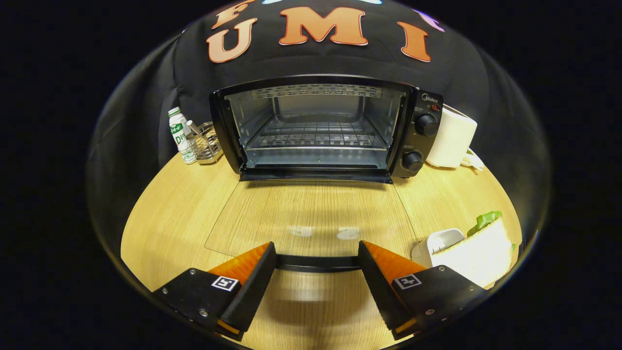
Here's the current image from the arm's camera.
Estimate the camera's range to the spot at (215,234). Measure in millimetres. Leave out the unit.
187

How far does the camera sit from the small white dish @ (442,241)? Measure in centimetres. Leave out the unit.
14.4

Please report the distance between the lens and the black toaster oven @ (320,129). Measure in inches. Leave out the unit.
13.8

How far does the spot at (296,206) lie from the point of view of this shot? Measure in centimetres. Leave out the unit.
23.7

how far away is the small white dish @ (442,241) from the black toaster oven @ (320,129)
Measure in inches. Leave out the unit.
13.6

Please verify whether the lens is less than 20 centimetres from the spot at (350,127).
nope

